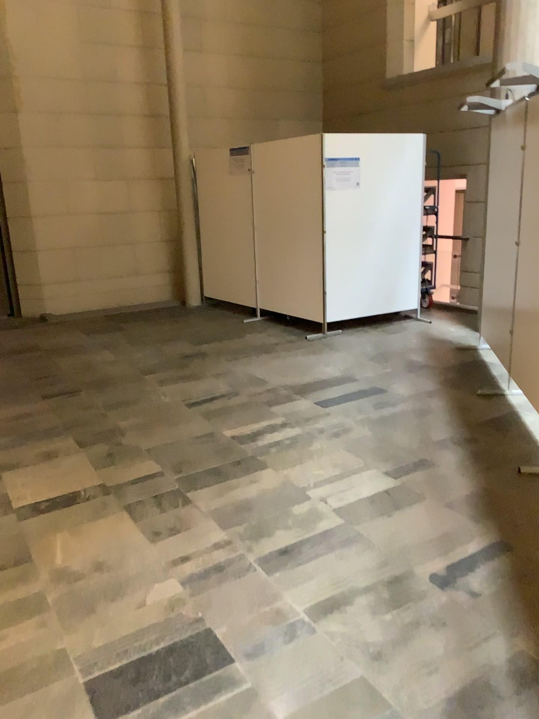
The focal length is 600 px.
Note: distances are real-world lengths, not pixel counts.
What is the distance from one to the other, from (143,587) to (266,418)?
1801 mm

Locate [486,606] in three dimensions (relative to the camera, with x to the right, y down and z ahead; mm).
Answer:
(774, 897, 2148)

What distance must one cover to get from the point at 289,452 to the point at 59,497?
127cm

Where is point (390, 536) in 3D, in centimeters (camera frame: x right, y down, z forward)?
(52, 78, 259)

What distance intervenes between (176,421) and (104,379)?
1.19 meters

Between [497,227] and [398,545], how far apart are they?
2.85 m

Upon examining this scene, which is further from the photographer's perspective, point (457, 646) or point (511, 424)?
point (511, 424)

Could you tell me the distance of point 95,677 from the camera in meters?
1.90

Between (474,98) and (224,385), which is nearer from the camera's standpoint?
(474,98)

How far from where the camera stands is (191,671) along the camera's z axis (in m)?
1.91

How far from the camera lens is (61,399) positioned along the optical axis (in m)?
4.47

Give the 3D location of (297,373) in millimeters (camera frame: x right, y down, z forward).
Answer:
(219, 131, 4855)

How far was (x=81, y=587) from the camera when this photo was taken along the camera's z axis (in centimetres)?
234

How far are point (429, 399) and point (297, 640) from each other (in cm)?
249

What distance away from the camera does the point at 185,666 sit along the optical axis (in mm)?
1934

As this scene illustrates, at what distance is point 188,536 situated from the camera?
2646 millimetres

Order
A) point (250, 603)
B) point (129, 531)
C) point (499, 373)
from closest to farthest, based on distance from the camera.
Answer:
point (250, 603) < point (129, 531) < point (499, 373)

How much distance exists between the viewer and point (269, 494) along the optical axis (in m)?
2.99

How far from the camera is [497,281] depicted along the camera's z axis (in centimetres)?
456

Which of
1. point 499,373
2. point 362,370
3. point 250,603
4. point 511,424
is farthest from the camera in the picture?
point 362,370

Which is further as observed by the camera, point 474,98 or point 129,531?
point 474,98

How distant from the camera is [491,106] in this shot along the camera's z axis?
12.4 ft

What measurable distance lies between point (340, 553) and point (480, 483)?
0.95m
